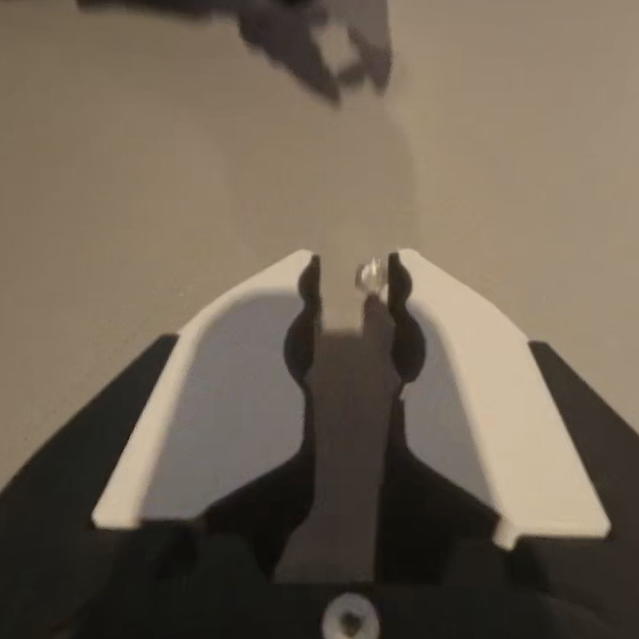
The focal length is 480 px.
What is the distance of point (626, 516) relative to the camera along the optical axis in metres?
0.063

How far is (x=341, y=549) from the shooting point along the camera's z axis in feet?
0.654

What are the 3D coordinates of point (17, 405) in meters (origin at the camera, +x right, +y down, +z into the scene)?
(-0.135, 0.038, 0.233)

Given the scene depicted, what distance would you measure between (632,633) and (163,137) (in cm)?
28.8

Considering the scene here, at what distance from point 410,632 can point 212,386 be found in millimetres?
48

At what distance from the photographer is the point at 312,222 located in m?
0.248

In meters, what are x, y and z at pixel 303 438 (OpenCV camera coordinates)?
(-0.002, 0.018, 0.075)

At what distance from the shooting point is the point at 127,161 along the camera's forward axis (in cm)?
27.2

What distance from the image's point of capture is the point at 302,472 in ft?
0.239

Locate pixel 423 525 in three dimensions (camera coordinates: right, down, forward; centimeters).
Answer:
(1.6, 3.1, 7.4)

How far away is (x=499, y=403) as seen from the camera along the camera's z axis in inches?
3.12

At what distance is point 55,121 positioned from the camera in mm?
286

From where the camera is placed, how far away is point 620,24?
0.270 metres

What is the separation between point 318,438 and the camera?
8.40 inches
